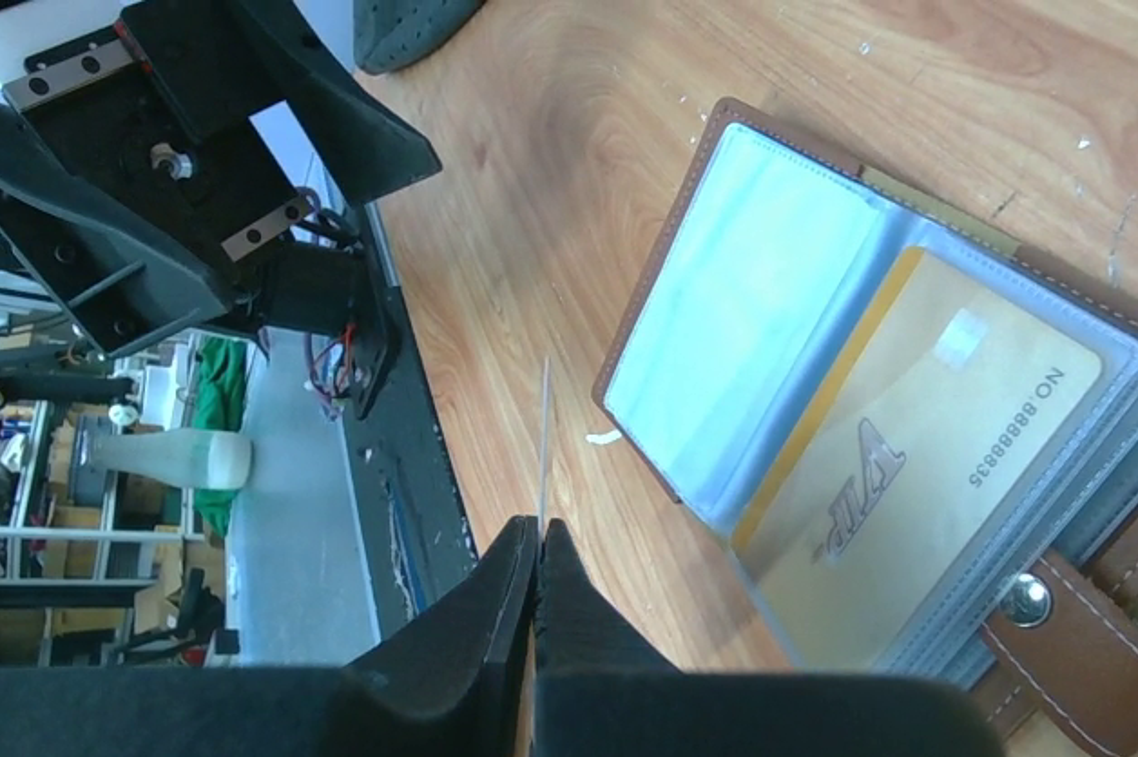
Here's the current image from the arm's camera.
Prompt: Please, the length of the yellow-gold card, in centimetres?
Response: 8.5 centimetres

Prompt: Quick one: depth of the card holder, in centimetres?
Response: 12.7 centimetres

